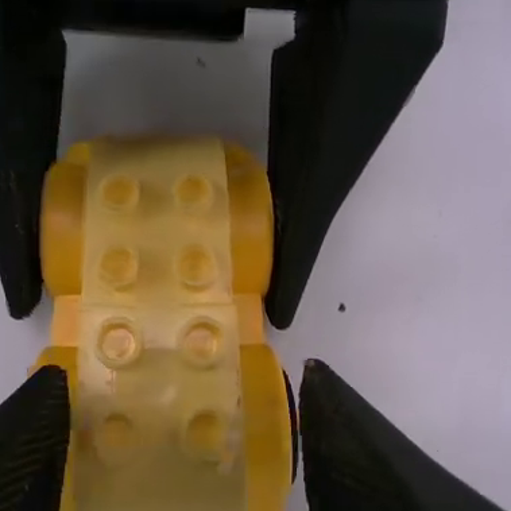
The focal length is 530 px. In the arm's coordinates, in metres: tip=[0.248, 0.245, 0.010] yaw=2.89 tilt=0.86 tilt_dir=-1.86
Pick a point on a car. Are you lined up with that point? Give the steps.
Car: pixel (158, 274)
Going straight down, the gripper lands at: (182, 394)
Error right in the picture ≈ -0.005 m
Error up in the picture ≈ 0.023 m
Picture right, in the arm's axes = (cos(yaw), sin(yaw)) = (cos(2.89), sin(2.89)) = (-0.969, 0.249)
Picture up, in the arm's axes = (-sin(yaw), cos(yaw)) = (-0.249, -0.969)
Move = error right * picture right + error up * picture up = -0.005 * (-0.969, 0.249) + 0.023 * (-0.249, -0.969) = (-0.001, -0.024) m
New position = tip + move = (0.248, 0.245) + (-0.001, -0.024) = (0.247, 0.221) m
Length of the move = sqrt((-0.001)^2 + (-0.024)^2) = 0.024 m
Lined up (within 0.02 m)? 0.024 >= 0.02, so no
